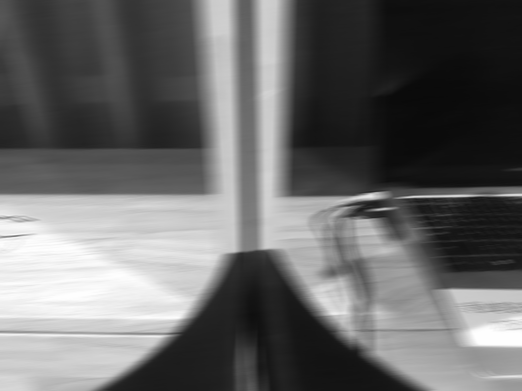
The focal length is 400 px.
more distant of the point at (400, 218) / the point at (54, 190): The point at (54, 190).
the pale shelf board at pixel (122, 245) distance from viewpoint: 0.373 metres.
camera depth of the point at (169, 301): 0.312 metres.
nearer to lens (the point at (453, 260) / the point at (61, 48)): The point at (453, 260).
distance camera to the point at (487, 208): 0.398 metres.
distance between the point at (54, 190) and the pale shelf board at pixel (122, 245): 0.146 metres.
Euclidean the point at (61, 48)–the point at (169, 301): 0.454 metres.
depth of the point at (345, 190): 0.458 metres.
